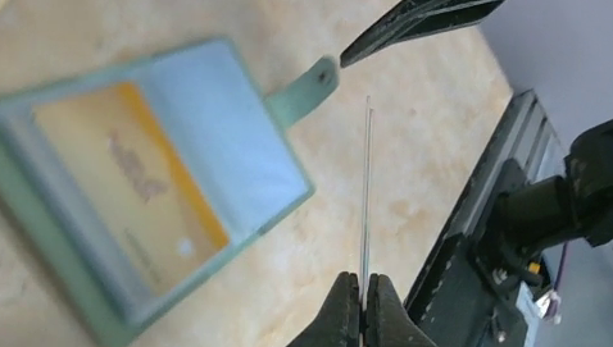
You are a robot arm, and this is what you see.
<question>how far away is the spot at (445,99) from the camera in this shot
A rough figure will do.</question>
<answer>~54 centimeters</answer>
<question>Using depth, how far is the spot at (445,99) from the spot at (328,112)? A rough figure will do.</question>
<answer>~20 centimeters</answer>
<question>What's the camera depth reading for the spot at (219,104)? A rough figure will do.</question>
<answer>~29 centimeters</answer>
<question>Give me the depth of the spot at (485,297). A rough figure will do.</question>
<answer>~44 centimeters</answer>
